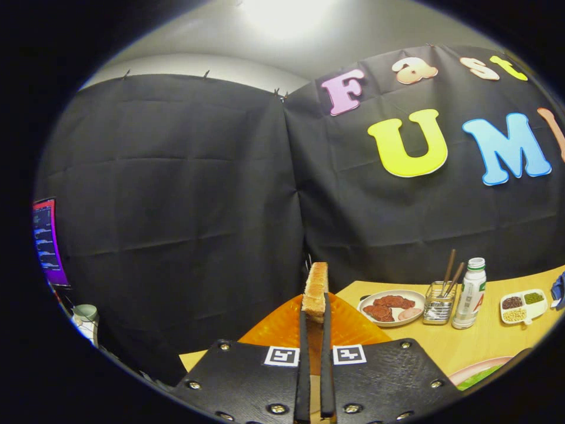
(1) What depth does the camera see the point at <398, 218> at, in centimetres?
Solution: 65.9
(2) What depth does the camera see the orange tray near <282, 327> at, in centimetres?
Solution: 9.0
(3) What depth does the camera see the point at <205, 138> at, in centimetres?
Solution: 82.1
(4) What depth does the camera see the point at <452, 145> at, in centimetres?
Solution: 47.1
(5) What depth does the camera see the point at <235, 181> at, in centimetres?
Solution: 87.3
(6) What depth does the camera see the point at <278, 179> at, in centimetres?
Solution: 102.1
